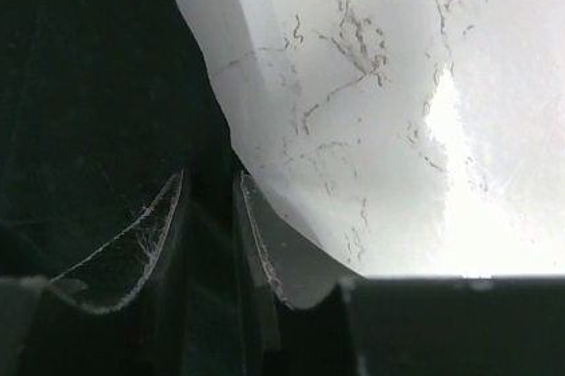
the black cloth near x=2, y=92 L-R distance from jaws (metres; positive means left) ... 0.07
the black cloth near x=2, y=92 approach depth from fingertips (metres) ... 0.03
